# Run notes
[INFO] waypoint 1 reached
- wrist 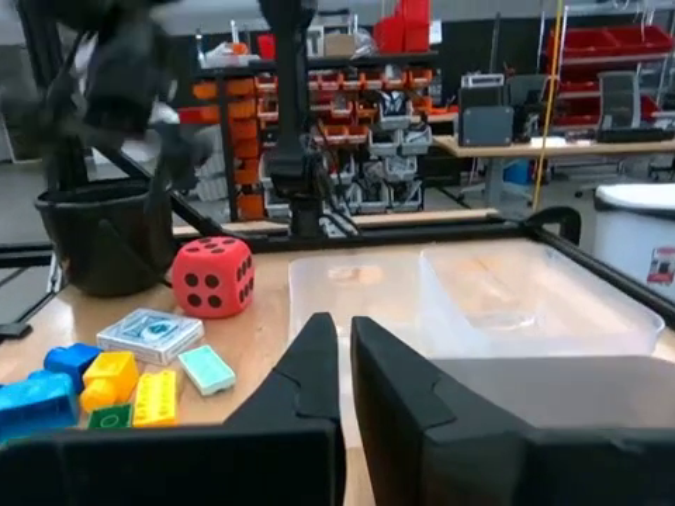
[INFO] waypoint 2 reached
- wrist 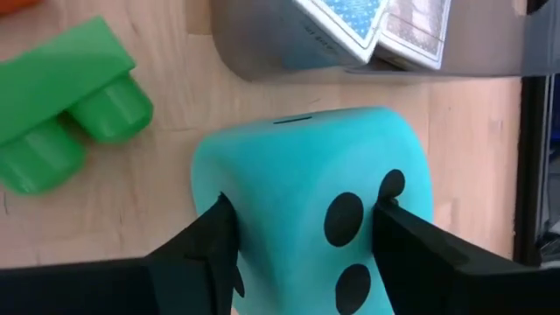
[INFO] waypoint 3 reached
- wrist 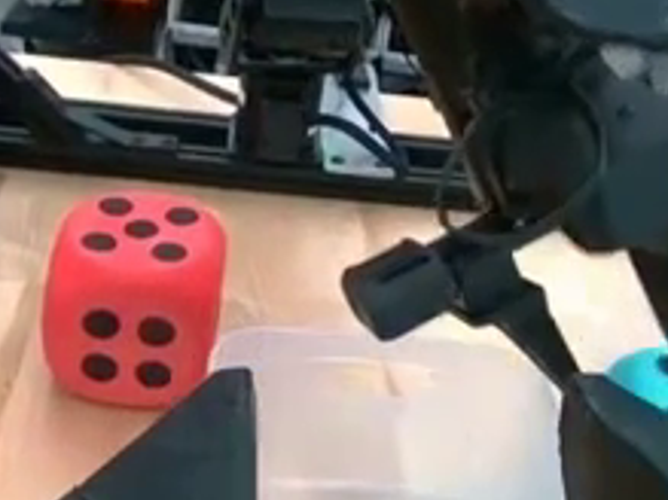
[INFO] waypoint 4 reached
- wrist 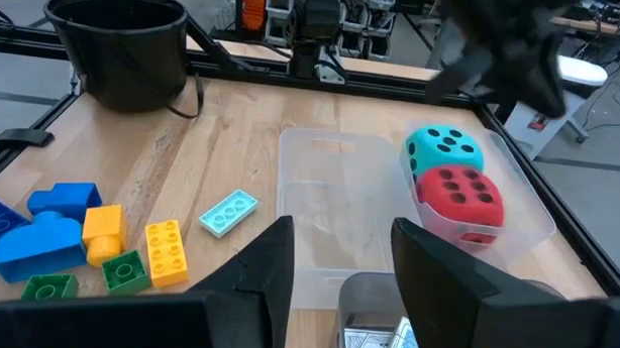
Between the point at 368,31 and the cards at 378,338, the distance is 2.20 meters.
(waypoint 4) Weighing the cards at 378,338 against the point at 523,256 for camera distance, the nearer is the cards at 378,338.
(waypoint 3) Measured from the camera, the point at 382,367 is 0.53 meters away.
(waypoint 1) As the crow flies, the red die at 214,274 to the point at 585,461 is 0.49 meters.
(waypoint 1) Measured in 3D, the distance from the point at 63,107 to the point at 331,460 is 0.44 meters.
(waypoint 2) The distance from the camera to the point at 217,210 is 0.09 meters.
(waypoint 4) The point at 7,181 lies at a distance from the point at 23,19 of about 3.12 meters.
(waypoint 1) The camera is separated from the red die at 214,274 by 0.50 meters.
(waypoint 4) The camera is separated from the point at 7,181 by 0.37 meters.
